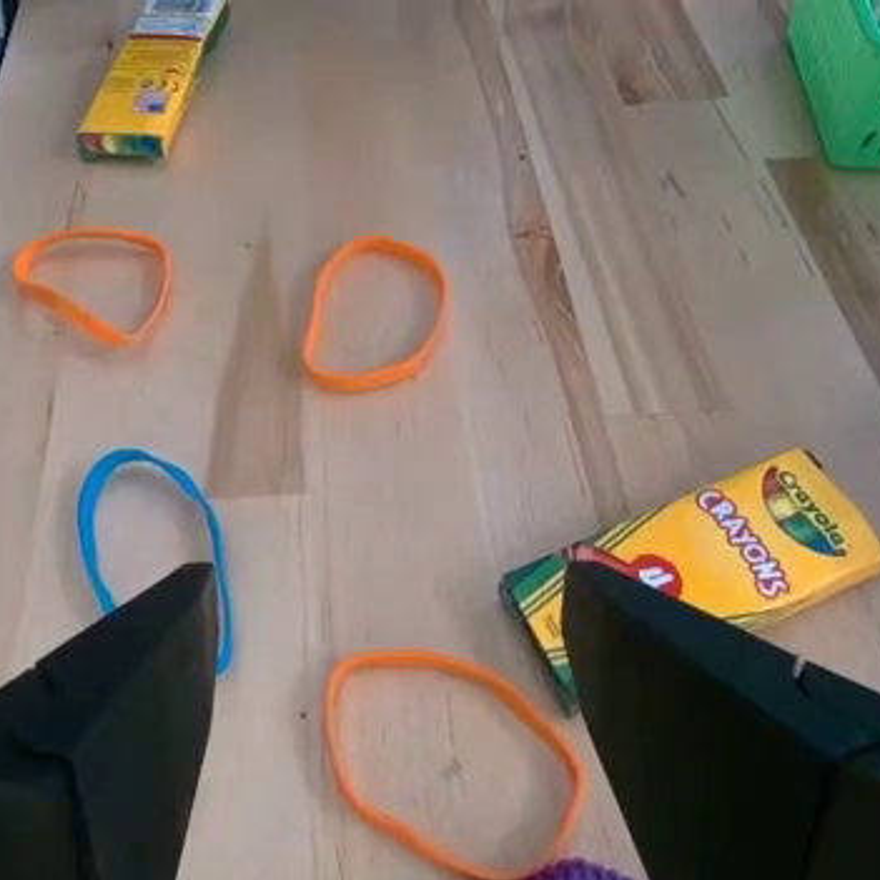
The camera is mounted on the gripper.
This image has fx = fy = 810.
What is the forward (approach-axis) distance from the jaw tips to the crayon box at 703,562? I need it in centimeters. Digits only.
9.3
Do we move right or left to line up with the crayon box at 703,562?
right
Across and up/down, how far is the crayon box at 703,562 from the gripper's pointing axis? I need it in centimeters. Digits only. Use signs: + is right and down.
8.7, 4.6
